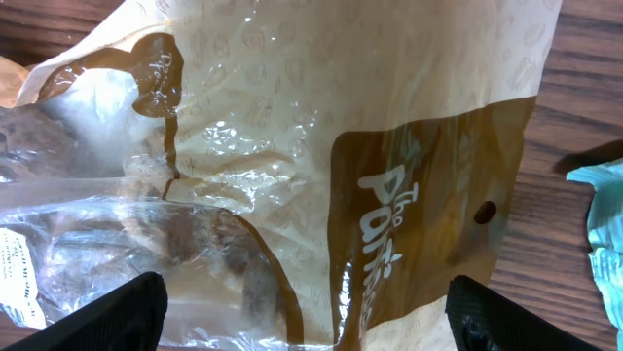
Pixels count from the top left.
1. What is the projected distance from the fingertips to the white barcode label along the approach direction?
~0.6 cm
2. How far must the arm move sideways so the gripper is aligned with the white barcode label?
left: 9.5 cm
